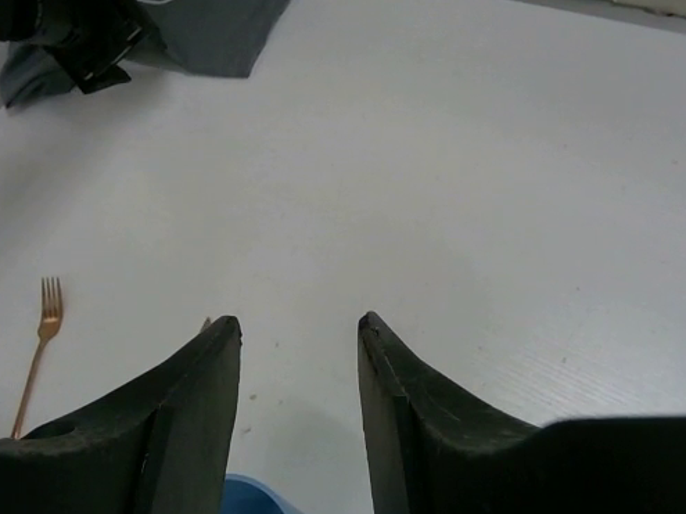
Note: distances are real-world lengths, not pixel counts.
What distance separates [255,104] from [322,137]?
9.3 cm

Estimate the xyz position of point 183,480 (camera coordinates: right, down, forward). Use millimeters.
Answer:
(-25, 35, 85)

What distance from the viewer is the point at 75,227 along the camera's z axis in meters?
0.56

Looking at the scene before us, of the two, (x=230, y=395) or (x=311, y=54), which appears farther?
(x=311, y=54)

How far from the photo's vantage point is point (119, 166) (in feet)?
1.91

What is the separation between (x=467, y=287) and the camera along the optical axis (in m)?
0.44

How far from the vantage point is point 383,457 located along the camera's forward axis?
3.66 inches

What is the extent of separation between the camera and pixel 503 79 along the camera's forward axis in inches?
20.60

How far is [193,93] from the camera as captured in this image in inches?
23.99

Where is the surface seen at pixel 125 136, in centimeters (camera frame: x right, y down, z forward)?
(-24.5, -13.6, 60.4)

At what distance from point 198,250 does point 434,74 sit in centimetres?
28.8

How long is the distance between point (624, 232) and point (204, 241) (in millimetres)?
359

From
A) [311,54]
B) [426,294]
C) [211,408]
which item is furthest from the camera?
[311,54]

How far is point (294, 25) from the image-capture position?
0.62 m

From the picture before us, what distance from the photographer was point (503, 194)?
0.47 m

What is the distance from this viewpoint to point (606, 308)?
412 mm

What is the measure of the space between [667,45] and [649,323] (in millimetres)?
272

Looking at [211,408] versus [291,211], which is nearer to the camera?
[211,408]

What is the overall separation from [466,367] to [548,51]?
0.32m

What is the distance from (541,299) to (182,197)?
0.35 m

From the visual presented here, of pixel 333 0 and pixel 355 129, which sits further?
pixel 333 0

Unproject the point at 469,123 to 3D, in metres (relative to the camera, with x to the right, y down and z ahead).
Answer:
(0.116, -0.123, 0.510)

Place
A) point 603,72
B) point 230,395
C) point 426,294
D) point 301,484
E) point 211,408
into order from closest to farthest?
point 211,408, point 230,395, point 301,484, point 426,294, point 603,72
